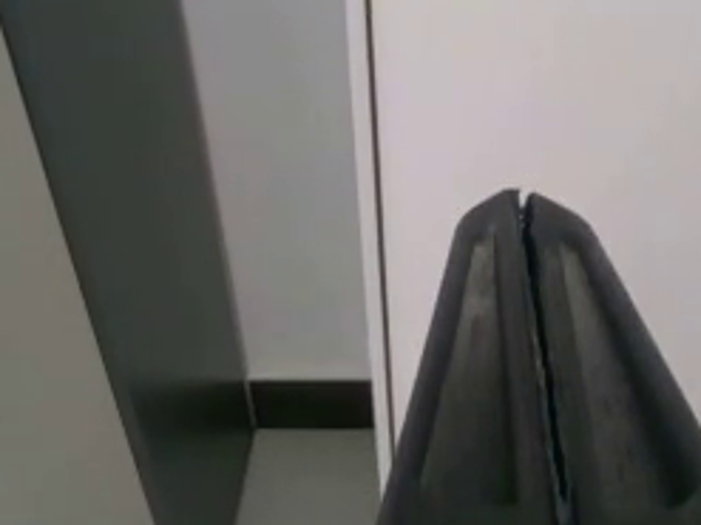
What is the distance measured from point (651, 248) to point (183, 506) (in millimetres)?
443

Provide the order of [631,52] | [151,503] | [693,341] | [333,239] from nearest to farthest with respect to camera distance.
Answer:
[631,52], [693,341], [151,503], [333,239]

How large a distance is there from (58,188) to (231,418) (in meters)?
0.428

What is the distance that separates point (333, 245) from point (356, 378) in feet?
0.550

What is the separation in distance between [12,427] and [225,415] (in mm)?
264

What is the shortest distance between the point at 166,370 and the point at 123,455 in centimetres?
7.3

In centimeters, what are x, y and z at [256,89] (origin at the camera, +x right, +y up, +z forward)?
(-8.0, 14.6, 81.8)

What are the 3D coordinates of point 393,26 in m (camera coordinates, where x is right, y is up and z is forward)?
(0.020, 0.118, 0.480)

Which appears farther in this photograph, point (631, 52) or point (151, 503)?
point (151, 503)

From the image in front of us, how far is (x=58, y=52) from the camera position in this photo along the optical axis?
0.542 m

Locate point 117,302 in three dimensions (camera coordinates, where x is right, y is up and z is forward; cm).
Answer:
(-15.3, -2.6, 64.2)

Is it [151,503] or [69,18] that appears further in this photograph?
[151,503]

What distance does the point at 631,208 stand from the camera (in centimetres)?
52.9

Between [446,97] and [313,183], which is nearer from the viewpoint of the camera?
[446,97]

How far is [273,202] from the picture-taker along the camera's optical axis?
88.7 cm

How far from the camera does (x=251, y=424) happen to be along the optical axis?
1.022 meters

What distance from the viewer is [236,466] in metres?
0.965

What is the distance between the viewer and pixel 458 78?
0.492m

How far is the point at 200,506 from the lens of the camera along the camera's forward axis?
83.6cm

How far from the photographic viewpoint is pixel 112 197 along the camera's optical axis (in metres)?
0.627

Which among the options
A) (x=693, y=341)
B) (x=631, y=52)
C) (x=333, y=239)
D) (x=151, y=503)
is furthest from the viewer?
(x=333, y=239)

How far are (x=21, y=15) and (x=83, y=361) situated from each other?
238 millimetres

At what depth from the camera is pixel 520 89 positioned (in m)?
0.492
